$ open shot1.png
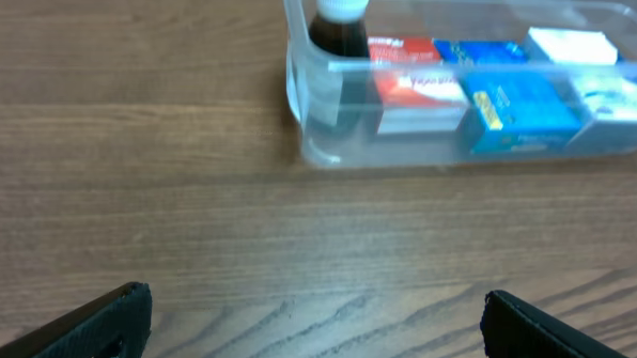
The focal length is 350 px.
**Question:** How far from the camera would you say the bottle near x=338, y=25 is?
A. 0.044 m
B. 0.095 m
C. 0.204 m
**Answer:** C.

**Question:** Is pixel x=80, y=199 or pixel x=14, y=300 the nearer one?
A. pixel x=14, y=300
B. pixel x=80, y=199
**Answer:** A.

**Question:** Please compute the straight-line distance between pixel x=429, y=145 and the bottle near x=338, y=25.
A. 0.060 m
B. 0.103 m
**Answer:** B.

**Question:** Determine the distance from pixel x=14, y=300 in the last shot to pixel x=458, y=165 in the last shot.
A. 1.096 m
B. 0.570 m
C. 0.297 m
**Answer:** C.

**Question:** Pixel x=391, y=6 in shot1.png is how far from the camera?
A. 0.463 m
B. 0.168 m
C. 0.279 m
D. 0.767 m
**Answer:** C.

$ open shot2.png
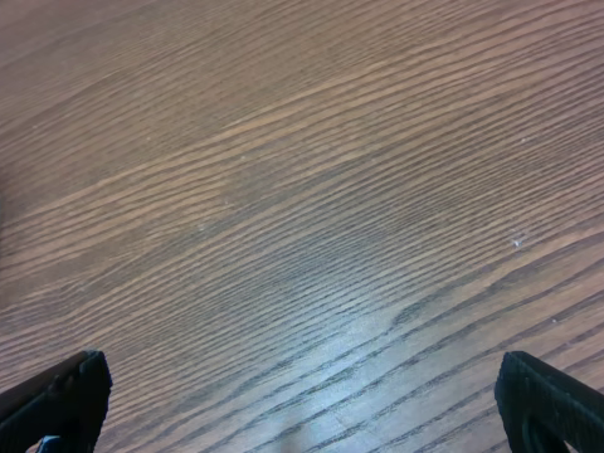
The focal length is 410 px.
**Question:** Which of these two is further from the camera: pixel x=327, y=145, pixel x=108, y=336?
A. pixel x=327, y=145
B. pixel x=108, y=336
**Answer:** A.

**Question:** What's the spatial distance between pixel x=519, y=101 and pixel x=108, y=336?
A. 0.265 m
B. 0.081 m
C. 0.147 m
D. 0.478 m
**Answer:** A.

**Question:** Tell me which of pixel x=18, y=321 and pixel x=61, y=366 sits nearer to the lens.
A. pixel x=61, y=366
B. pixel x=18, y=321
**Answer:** A.

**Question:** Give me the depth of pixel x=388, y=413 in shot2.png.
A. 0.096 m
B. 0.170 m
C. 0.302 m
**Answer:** B.

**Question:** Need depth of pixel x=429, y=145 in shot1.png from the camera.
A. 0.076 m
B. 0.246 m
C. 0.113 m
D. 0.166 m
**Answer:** B.

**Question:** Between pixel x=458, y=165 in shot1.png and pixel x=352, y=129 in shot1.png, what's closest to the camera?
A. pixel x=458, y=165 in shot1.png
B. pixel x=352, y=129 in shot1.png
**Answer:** B.

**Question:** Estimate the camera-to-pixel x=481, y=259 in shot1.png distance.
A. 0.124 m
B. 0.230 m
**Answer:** B.

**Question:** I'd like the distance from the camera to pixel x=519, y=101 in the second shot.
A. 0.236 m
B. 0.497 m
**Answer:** A.

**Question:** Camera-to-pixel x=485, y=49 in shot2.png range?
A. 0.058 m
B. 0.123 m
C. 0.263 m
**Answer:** C.

